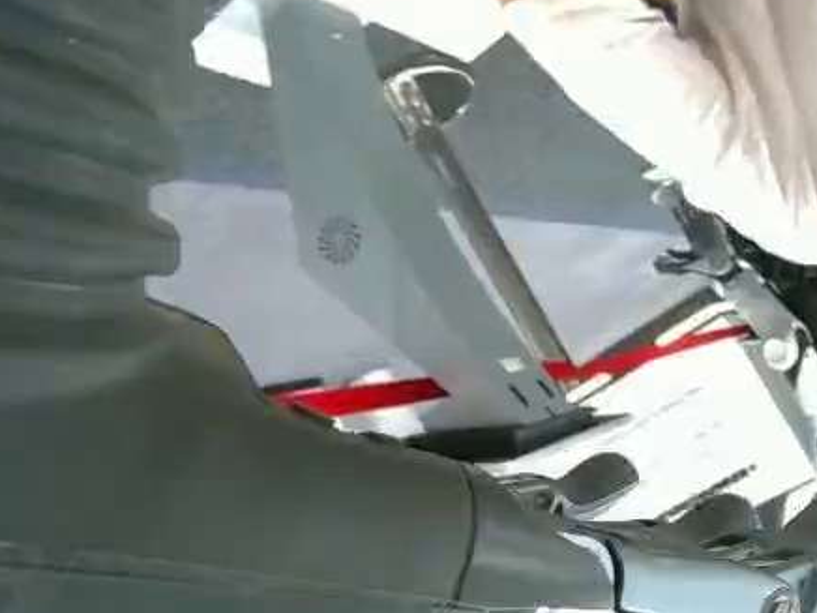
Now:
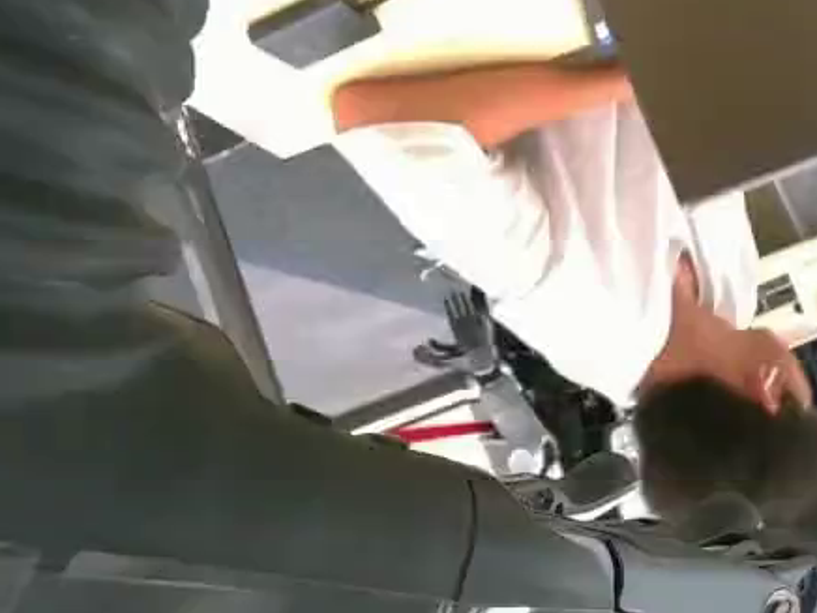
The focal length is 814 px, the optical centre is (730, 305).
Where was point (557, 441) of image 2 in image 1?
[808, 327]
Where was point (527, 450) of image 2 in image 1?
[779, 340]
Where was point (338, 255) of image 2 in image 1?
[575, 194]
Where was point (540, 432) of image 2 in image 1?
[789, 320]
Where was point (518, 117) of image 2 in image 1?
out of view
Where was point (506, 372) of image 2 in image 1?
[746, 266]
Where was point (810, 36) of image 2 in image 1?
out of view
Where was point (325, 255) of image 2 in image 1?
[564, 196]
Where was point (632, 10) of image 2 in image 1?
out of view
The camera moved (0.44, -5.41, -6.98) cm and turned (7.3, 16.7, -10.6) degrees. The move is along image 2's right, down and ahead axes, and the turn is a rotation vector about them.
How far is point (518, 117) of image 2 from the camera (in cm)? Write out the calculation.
In image 1: out of view, so can't triangulate
Estimated depth ≈ 68.1 cm
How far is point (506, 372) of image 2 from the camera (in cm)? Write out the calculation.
In image 1: (746, 266)
Lens distortion: small
Corrected for the turn = (746, 266) rotated by (-7.3, -16.7, 10.6) degrees = (501, 352)
Disparity in y = 352 − 372 = -20 px
Pixels from centre = 352 − 305 = 47 px
Depth = (focal length × move down − pixels from centre × move ahead) / disparity = (814 × (-5.41) − 47 × (-6.98)) / (-20) = (-4403.74 − (-328.06)) / (-20) = -4075.68 / (-20) = 203.8 cm
